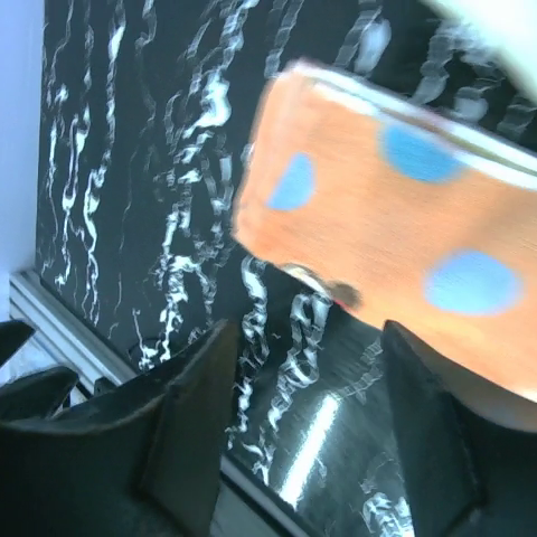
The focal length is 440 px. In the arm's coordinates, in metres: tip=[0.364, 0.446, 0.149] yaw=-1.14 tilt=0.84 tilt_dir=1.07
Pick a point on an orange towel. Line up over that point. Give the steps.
Orange towel: pixel (526, 269)
Where the gripper would land: (425, 268)
Offset right in the image ≈ 0.050 m
Offset up in the image ≈ 0.004 m
Image right, in the arm's axes = (cos(yaw), sin(yaw)) = (cos(-1.14), sin(-1.14)) = (0.418, -0.909)
Image up, in the arm's axes = (-sin(yaw), cos(yaw)) = (0.909, 0.418)
Move = offset right * image right + offset up * image up = 0.050 * (0.418, -0.909) + 0.004 * (0.909, 0.418) = (0.025, -0.044) m
New position = tip + move = (0.364, 0.446) + (0.025, -0.044) = (0.389, 0.402) m
Length of the move = sqrt(0.025^2 + (-0.044)^2) = 0.051 m
Already lined up (within 0.02 m)? 0.051 >= 0.02, so no
